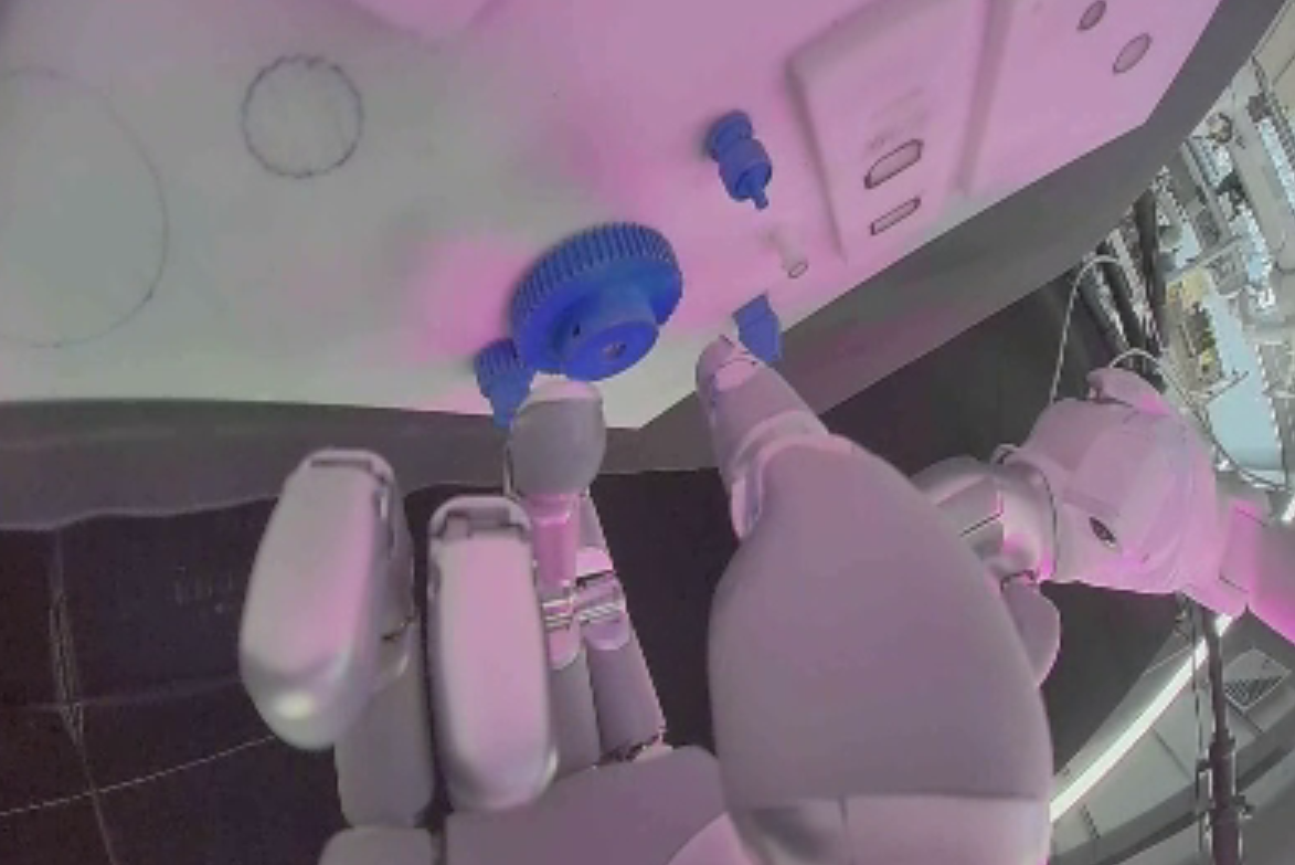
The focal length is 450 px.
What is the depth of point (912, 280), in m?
0.28
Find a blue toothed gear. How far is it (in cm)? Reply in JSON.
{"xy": [591, 309], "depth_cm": 13.4}
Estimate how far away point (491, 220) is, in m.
0.10
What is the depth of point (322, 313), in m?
0.10
